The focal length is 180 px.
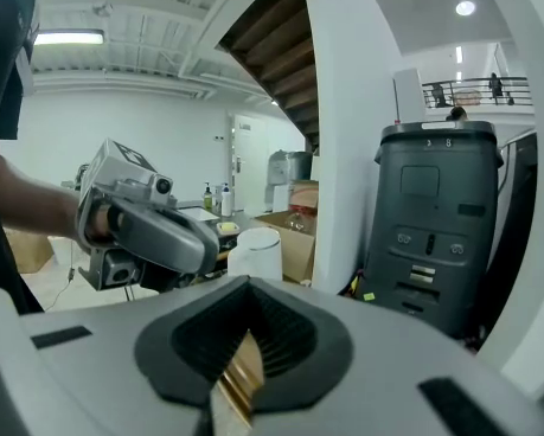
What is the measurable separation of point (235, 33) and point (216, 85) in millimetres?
1145

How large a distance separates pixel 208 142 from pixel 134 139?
126.7 cm

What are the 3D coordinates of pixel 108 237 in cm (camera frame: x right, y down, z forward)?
(-15.5, 2.4, 13.3)

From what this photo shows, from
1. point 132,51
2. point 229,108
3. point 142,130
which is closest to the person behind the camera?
point 132,51

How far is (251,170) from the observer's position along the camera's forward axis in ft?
11.798

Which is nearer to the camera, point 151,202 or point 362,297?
point 151,202

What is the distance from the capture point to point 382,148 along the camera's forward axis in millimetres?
753

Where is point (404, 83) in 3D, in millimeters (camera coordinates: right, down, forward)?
(1426, -1322, 1333)

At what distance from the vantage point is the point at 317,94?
1906 mm

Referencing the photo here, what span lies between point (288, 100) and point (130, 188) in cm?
267.9

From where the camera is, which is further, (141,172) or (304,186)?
(304,186)

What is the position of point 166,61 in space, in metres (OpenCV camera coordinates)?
(-1.539, -2.304, 1.768)

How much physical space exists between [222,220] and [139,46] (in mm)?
2498

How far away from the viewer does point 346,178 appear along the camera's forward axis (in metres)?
0.853

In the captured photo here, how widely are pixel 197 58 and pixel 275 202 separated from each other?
206.0 cm

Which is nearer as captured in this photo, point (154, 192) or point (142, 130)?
point (154, 192)

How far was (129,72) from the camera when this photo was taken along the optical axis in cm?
154.0

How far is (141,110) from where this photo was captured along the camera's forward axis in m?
2.084

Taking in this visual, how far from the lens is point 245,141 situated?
340.2cm

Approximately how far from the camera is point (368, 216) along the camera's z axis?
1136mm

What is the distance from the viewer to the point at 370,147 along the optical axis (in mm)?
1015

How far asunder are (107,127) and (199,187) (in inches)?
72.39

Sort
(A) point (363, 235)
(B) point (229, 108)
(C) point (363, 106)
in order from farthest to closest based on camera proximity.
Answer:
(B) point (229, 108), (A) point (363, 235), (C) point (363, 106)
